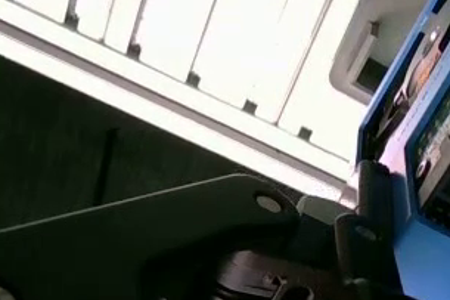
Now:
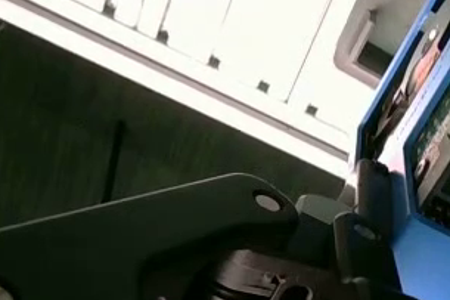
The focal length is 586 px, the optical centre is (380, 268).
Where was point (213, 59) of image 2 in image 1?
[192, 76]
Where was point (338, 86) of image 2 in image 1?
[335, 107]
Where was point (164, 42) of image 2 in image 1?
[136, 57]
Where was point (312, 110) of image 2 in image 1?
[305, 133]
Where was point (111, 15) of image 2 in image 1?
[74, 27]
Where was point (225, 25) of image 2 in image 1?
[205, 38]
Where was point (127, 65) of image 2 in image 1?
[94, 84]
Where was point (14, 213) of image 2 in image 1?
[1, 224]
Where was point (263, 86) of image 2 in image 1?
[250, 106]
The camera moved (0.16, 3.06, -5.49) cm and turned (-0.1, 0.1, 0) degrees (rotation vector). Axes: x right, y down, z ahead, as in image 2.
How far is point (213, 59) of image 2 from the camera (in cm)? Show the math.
Match in image 1: (192, 76)
Lens distortion: small
With the camera's turn undone = (192, 76) rotated by (0.1, -0.1, 0) degrees = (191, 75)
Shift in x = 191 - 213 = -22 px
Pixels from centre = 191 - 380 = -189 px
Depth = (focal length * move right - pixels from centre * move ahead) / shift = (586 * 0.16 - (-189) * (-5.49)) / (-22) = (93.76 - 1037.61) / (-22) = -943.85 / (-22) = 42.9 cm
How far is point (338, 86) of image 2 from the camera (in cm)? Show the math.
Match in image 1: (335, 107)
Lens distortion: small
With the camera's turn undone = (335, 107) rotated by (0.1, -0.1, 0) degrees = (334, 106)
Shift in y = 106 - 86 = 20 px
Pixels from centre = 106 - 268 = -162 px
Depth = (focal length * move down - pixels from centre * move ahead) / shift = (586 * 3.06 - (-162) * (-5.49)) / 20 = (1793.16 - 889.38) / 20 = 903.78 / 20 = 45.2 cm
